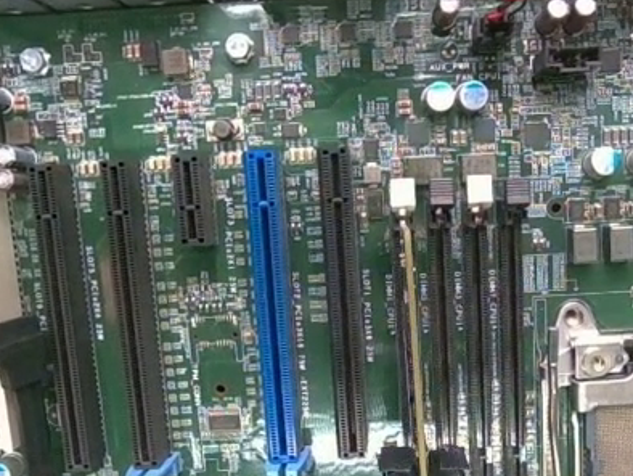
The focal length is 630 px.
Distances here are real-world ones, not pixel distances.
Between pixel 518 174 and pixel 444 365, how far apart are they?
6.0 centimetres

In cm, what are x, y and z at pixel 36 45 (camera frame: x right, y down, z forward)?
(-8.0, -5.5, 19.4)

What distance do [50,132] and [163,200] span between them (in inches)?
1.47

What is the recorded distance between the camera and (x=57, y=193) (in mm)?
189

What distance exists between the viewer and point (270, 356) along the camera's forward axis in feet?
0.601

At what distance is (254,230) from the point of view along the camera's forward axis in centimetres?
18.0

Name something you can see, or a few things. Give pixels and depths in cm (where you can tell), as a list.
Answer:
- ram (420, 394)
- white latch (404, 195): 16.5 cm

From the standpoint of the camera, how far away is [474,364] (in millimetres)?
183

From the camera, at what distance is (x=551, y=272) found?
180 mm

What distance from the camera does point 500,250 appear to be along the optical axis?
0.589 ft

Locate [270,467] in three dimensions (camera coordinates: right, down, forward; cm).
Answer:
(-1.3, 6.7, 18.4)

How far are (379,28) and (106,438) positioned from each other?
14.8 cm

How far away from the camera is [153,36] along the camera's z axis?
19.0 cm

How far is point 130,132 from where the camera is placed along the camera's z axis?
7.58 inches

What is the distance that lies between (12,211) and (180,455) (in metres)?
0.089

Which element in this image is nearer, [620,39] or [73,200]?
[620,39]
